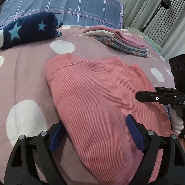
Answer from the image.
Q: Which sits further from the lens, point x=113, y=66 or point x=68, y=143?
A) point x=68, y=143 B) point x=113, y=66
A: B
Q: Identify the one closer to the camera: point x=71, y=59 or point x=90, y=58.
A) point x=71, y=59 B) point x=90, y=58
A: A
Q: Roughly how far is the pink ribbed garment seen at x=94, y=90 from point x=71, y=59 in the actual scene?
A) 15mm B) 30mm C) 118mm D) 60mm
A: D
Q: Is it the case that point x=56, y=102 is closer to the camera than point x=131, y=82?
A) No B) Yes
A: B
